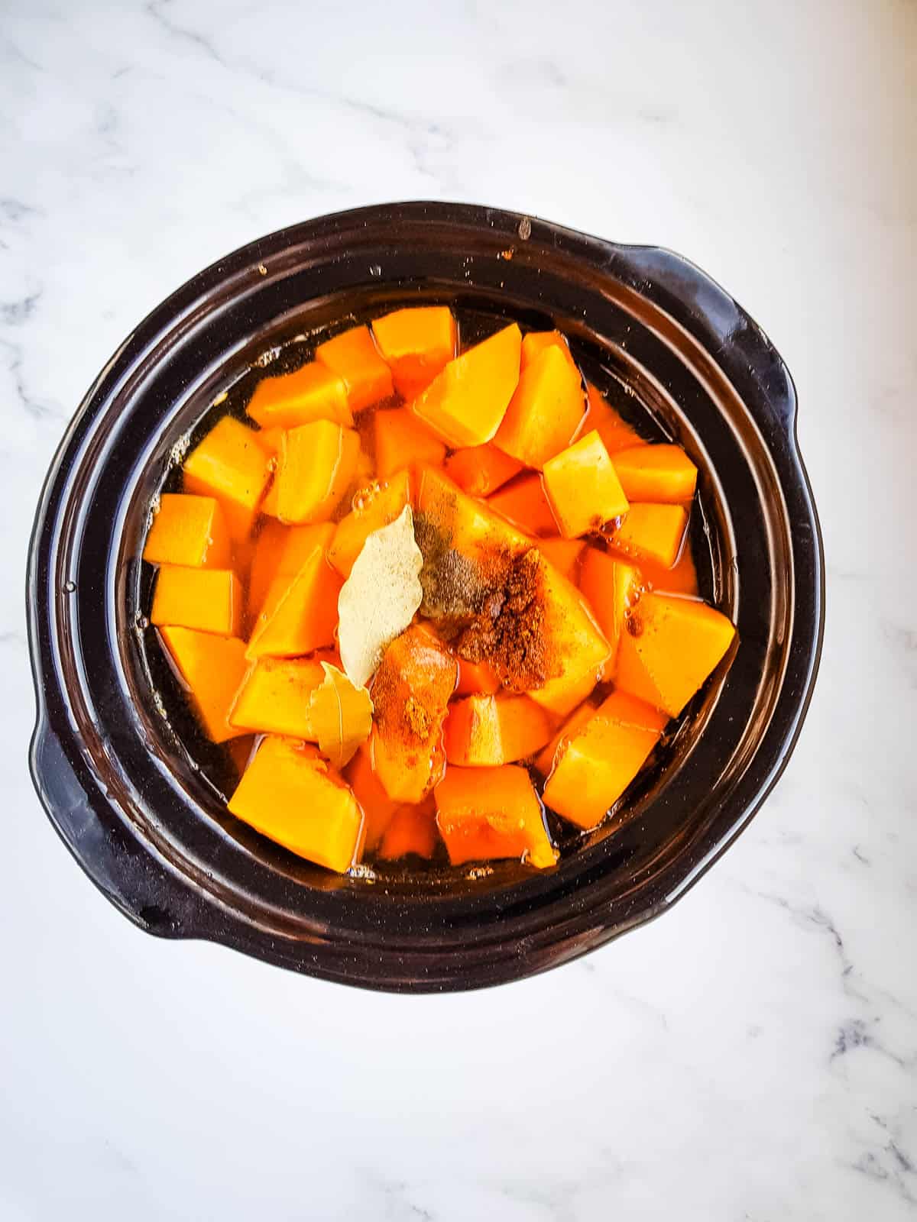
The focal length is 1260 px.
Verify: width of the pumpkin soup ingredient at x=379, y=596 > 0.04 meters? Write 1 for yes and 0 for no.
0

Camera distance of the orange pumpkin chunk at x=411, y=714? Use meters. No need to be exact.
0.41 meters.

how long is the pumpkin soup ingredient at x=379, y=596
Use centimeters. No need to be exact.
6 centimeters.

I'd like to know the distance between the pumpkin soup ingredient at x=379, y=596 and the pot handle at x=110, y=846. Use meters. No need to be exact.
0.12 meters.

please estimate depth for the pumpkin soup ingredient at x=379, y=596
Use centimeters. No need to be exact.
41 centimeters.

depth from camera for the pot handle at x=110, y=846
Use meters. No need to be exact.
0.42 meters.

